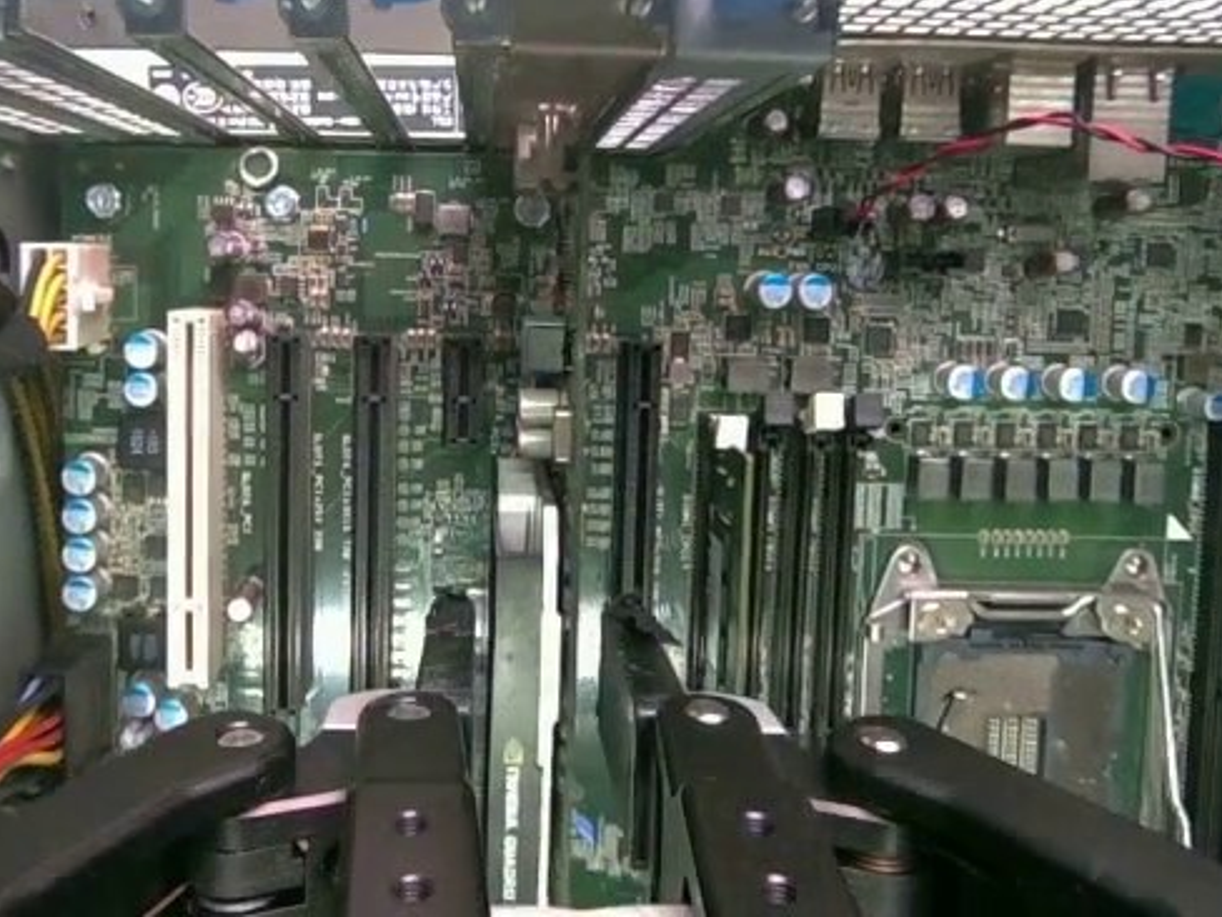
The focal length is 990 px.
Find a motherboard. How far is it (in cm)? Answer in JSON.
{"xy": [877, 429], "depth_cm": 23.3}
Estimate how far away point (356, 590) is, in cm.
23.4
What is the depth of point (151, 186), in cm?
23.0
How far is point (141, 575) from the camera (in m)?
0.23
